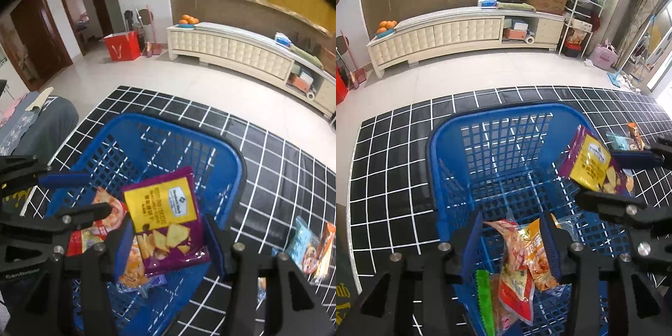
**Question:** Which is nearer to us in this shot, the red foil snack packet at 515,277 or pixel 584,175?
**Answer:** pixel 584,175

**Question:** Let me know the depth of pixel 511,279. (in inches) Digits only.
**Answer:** 5.6

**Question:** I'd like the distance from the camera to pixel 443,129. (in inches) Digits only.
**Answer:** 6.0

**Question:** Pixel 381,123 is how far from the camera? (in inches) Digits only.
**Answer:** 12.0

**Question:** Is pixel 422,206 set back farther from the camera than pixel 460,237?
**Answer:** Yes

